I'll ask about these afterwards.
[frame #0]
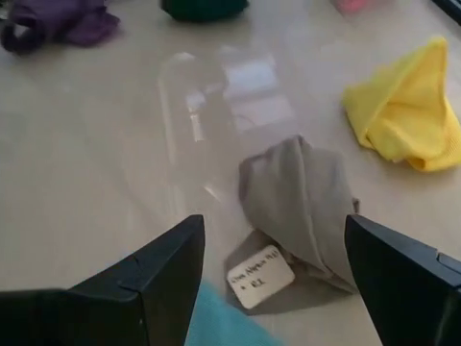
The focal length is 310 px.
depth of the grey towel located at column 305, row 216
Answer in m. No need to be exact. Roughly 0.24 meters.
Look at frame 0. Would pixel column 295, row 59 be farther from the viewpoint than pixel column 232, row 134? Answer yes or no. Yes.
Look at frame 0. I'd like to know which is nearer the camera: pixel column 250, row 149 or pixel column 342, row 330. Looks like pixel column 342, row 330.
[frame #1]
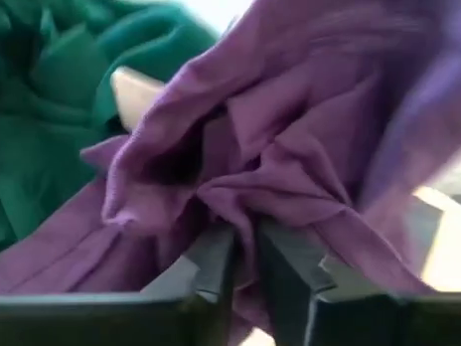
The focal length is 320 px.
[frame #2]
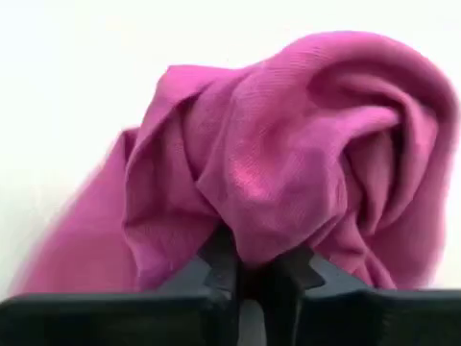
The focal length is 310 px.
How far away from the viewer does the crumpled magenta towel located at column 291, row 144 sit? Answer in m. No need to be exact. 0.08 meters or so.
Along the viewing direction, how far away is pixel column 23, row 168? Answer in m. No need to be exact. Depth: 0.13 meters.
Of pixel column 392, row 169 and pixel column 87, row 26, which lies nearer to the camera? Pixel column 392, row 169 is nearer the lens.
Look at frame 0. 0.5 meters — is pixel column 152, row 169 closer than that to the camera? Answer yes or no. Yes.
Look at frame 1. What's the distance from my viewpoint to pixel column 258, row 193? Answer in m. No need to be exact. I'd estimate 0.10 meters.
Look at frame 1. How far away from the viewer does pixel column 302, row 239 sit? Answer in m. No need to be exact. Somewhere near 0.09 meters.
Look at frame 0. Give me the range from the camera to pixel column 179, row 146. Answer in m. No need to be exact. Depth: 0.36 meters.
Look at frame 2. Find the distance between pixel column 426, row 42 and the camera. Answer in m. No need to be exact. It's about 0.12 meters away.
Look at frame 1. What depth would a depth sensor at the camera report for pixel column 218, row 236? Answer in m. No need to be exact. It's 0.09 meters away.
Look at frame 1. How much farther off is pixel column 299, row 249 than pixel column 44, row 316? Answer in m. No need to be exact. Depth difference is 0.04 meters.
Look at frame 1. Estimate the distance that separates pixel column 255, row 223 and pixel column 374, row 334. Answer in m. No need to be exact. Somewhere around 0.06 meters.
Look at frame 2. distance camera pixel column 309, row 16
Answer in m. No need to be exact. 0.12 meters or so.
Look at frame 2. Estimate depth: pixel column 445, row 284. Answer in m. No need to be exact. Maybe 0.12 meters.
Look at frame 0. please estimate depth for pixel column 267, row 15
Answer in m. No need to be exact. About 0.50 meters.
